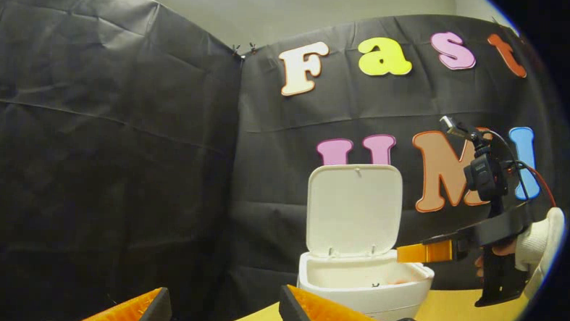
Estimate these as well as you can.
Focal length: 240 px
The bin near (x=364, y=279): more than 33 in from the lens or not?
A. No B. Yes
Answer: A
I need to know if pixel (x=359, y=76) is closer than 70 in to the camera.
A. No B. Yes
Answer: B
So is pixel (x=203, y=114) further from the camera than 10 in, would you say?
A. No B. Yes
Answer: B
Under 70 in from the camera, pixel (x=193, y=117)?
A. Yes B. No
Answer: A
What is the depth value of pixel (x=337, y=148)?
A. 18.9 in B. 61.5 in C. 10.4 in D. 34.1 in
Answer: D
